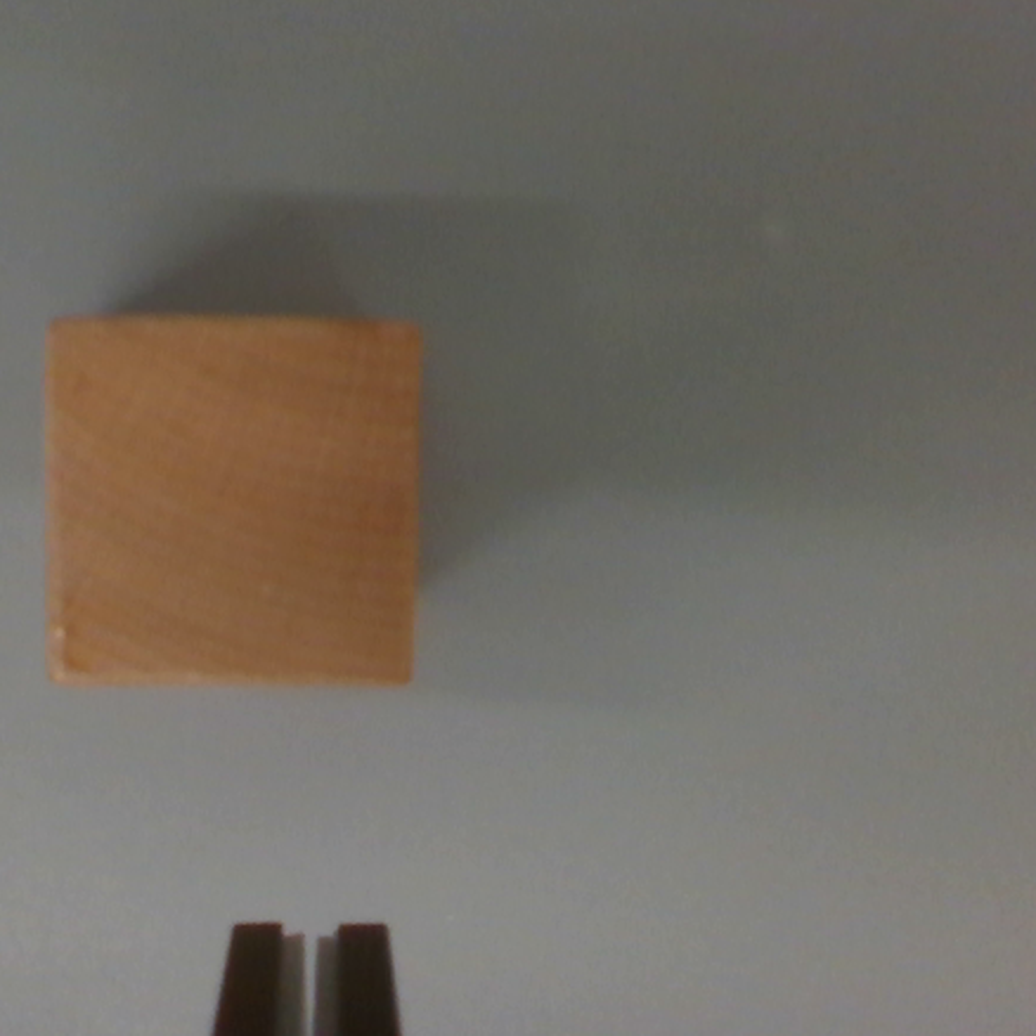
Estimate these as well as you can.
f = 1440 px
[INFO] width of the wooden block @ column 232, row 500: 43 mm
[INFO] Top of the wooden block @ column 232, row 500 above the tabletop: 43 mm
